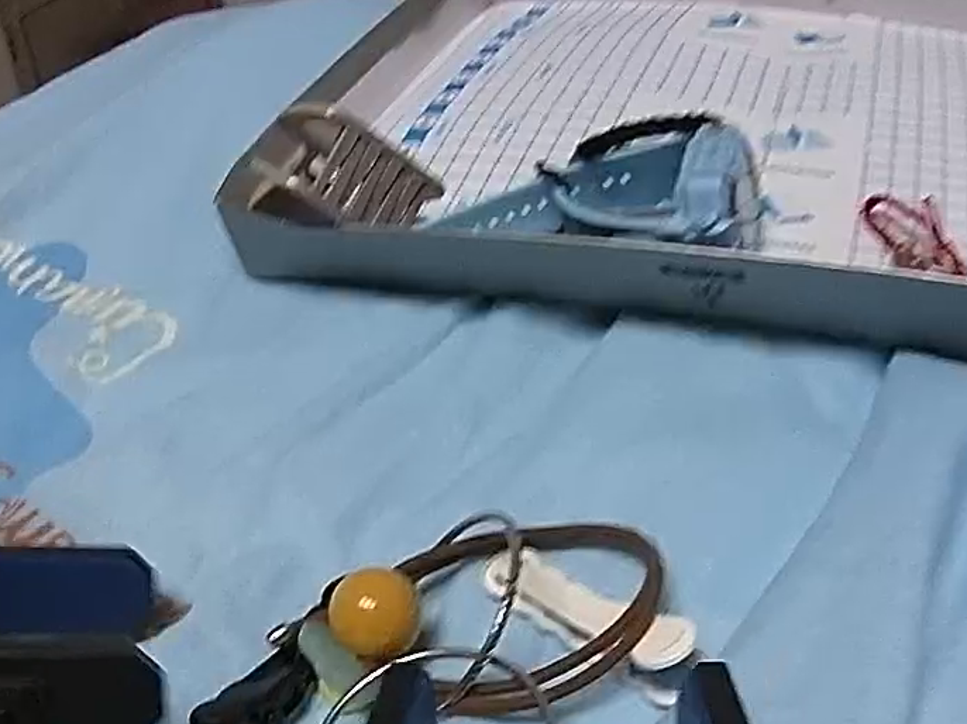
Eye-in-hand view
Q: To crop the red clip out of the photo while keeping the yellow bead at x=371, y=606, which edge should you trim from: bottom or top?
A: top
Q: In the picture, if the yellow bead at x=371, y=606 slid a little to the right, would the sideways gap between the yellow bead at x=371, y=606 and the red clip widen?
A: no
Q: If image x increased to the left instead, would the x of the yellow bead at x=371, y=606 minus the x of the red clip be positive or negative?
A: positive
